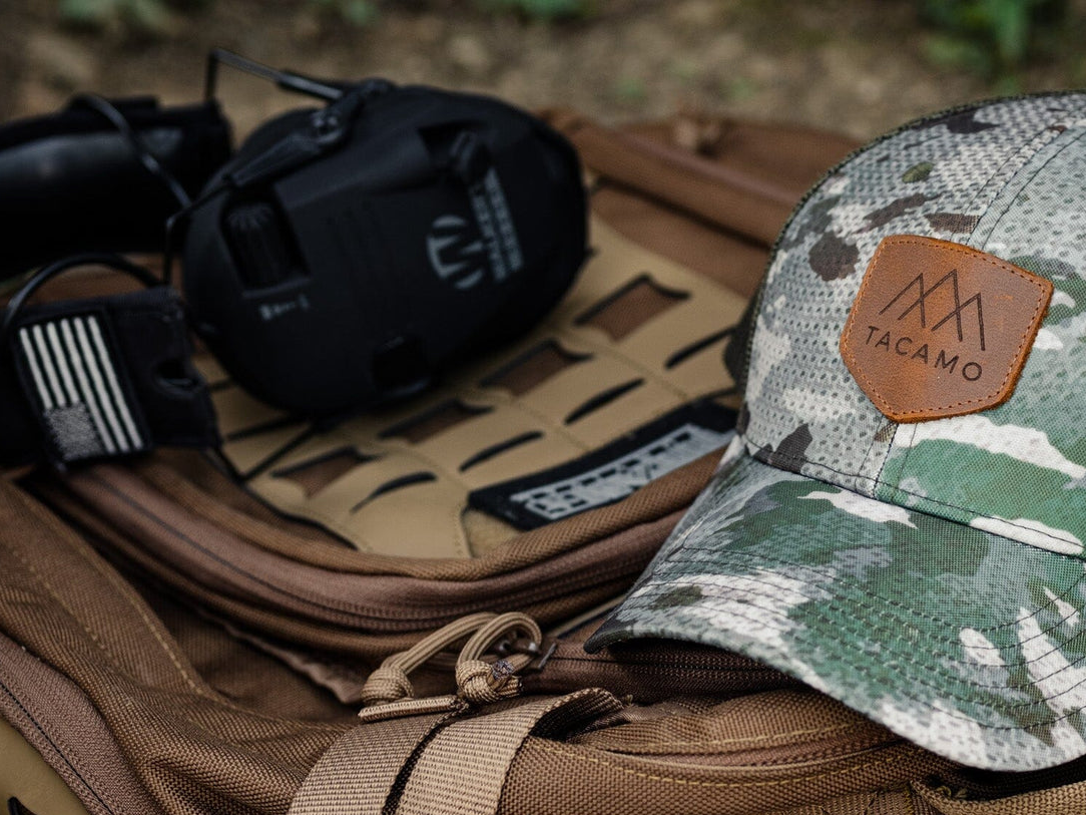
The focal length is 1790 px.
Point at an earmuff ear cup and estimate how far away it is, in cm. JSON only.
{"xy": [383, 247], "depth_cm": 54.1}
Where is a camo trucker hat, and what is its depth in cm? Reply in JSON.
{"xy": [1030, 426], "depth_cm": 43.3}
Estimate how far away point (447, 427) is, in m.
0.573
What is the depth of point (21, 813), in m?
0.446
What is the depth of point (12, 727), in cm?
44.3
